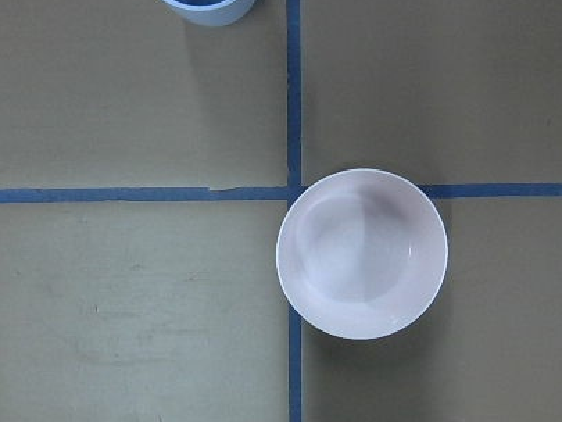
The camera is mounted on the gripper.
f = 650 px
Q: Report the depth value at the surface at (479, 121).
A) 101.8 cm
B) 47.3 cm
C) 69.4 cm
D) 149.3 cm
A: B) 47.3 cm
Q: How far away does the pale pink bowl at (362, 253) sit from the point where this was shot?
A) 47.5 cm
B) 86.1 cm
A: A) 47.5 cm
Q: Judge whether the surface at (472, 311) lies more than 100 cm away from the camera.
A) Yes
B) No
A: B) No
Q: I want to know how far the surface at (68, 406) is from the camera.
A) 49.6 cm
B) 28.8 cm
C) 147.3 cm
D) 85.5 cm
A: A) 49.6 cm
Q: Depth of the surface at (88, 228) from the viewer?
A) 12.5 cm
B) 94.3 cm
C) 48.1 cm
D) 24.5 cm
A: C) 48.1 cm
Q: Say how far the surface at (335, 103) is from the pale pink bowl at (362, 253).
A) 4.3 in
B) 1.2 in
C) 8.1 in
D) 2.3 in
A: A) 4.3 in
